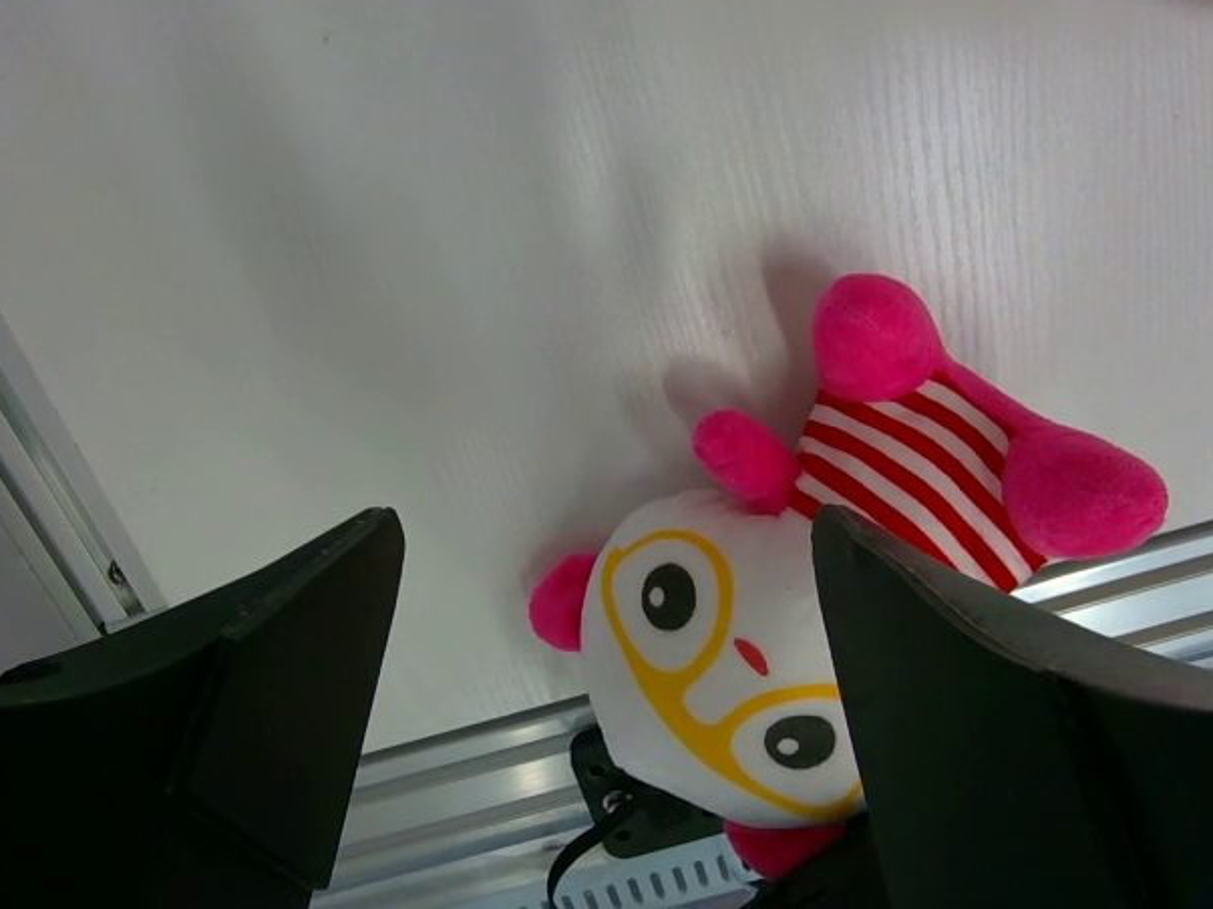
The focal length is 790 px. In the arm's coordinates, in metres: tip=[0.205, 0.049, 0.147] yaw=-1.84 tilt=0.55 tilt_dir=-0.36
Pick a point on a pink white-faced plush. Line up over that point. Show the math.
Pink white-faced plush: at (695, 618)
Going straight down, the gripper lands at: (588, 359)
Error right in the image ≈ 0.029 m
Error up in the image ≈ -0.066 m
Image right, in the arm's axes = (cos(yaw), sin(yaw)) = (cos(-1.84), sin(-1.84)) = (-0.266, -0.964)
Image up, in the arm's axes = (-sin(yaw), cos(yaw)) = (0.964, -0.266)
Move = error right · image right + error up · image up = 0.029 · (-0.266, -0.964) + (-0.066) · (0.964, -0.266) = (-0.071, -0.010) m
Goal = tip + move = (0.205, 0.049) + (-0.071, -0.010) = (0.134, 0.039) m
Length of the move = √((-0.071)² + (-0.010)²) = 0.072 m
Lined up already (within 0.02 m)? 0.072 ≥ 0.02, so no
